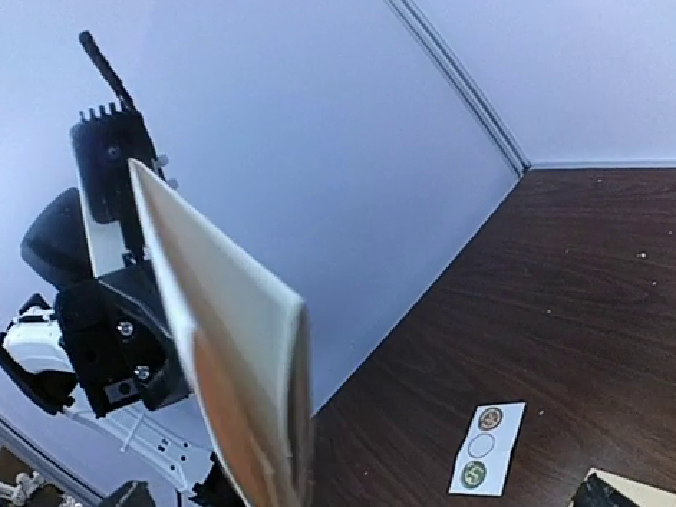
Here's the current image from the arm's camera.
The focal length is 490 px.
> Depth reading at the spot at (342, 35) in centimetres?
79.4
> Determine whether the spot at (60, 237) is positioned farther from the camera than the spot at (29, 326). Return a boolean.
false
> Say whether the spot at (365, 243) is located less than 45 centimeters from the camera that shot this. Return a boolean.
false
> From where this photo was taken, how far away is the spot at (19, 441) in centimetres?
64.3
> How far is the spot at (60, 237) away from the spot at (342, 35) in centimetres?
66.9
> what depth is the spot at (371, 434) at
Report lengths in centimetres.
64.6
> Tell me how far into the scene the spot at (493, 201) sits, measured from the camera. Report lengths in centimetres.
93.9
